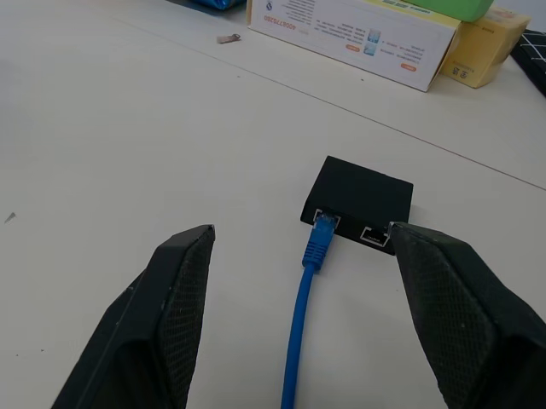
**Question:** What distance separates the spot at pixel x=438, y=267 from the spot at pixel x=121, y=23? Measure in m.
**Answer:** 0.412

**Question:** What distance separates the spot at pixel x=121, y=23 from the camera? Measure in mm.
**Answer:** 366

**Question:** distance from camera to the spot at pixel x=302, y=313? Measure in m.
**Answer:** 0.143

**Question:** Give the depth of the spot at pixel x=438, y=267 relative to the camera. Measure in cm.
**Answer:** 7.4

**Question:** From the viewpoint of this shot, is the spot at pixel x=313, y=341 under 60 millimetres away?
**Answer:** no

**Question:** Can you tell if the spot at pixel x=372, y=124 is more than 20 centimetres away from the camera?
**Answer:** yes

